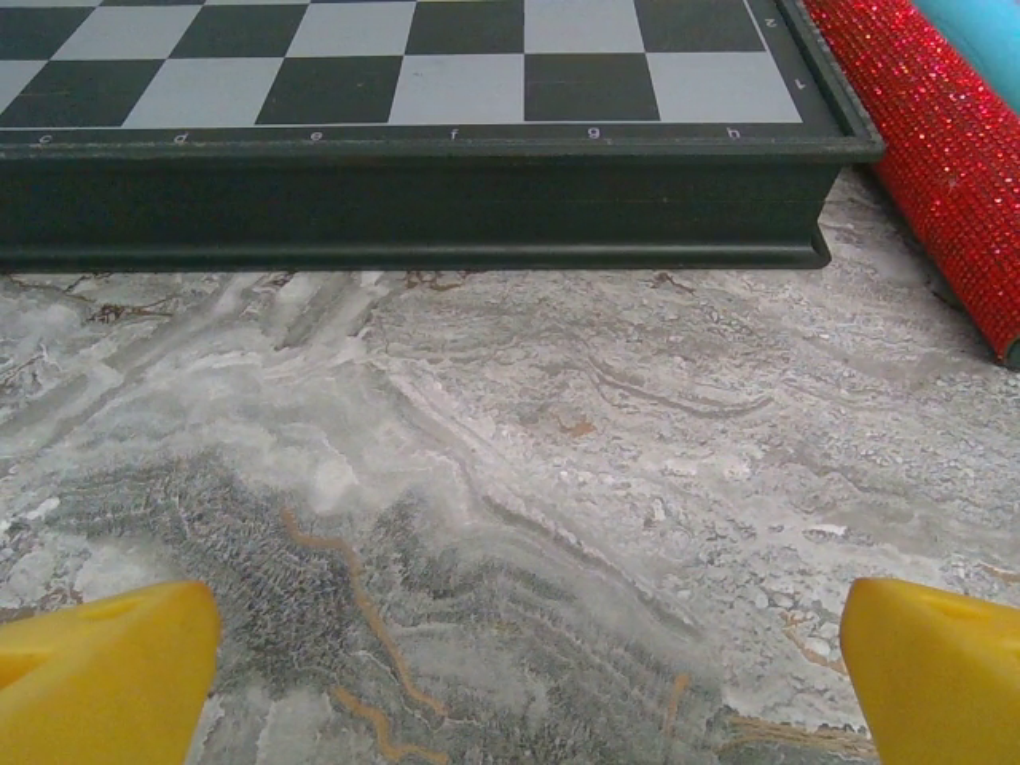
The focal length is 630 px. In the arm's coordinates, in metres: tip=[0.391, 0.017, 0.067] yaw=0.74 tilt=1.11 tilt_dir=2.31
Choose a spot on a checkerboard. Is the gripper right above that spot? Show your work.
Checkerboard: at (86, 64)
Going straight down, the gripper lands at: (526, 693)
Error right in the image ≈ -0.147 m
Error up in the image ≈ 0.180 m
Image right, in the arm's axes = (cos(yaw), sin(yaw)) = (cos(0.74), sin(0.74)) = (0.738, 0.674)
Image up, in the arm's axes = (-sin(yaw), cos(yaw)) = (-0.674, 0.738)
Move = error right × image right + error up × image up = -0.147 × (0.738, 0.674) + 0.180 × (-0.674, 0.738) = (-0.230, 0.034) m
New position = tip + move = (0.391, 0.017) + (-0.230, 0.034) = (0.161, 0.051) m
Length of the move = √((-0.230)² + 0.034²) = 0.232 m
Lined up (within 0.02 m)? 0.232 ≥ 0.02, so no
